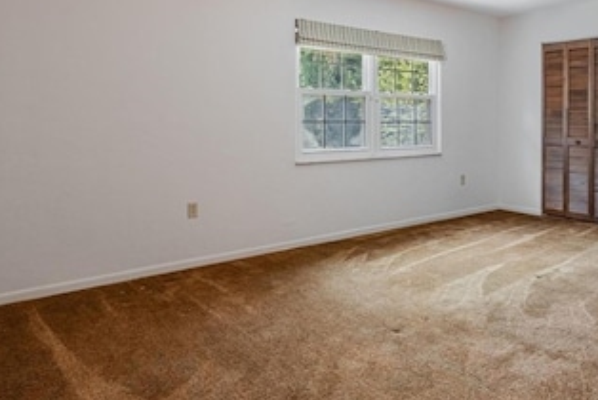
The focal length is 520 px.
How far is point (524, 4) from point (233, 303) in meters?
4.14

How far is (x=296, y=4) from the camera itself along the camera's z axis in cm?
433

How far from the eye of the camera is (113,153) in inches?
150

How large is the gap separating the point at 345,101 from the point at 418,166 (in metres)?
1.09

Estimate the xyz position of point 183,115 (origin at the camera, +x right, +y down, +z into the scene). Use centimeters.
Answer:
(-81, -65, 402)

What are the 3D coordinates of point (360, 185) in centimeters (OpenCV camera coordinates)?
(61, -15, 492)

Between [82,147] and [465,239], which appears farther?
[465,239]

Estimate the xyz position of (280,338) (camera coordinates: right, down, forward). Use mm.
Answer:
(-55, 671, 2827)

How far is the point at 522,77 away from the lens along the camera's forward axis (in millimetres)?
5544

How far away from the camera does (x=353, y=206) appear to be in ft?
16.1

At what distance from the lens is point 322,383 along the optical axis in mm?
2345

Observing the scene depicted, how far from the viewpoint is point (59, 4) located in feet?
11.5

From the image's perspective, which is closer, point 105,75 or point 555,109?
point 105,75

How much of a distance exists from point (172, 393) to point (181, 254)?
1834mm

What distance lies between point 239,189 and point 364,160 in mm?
1263

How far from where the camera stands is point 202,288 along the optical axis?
3.70 meters

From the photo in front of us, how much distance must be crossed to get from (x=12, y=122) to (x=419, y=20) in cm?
358

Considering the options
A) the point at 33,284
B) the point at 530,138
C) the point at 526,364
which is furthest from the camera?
the point at 530,138

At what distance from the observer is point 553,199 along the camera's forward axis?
213 inches

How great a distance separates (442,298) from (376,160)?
2022 mm

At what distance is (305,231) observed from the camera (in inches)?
184

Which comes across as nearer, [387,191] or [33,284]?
[33,284]

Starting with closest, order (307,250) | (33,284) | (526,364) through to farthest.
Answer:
(526,364) < (33,284) < (307,250)
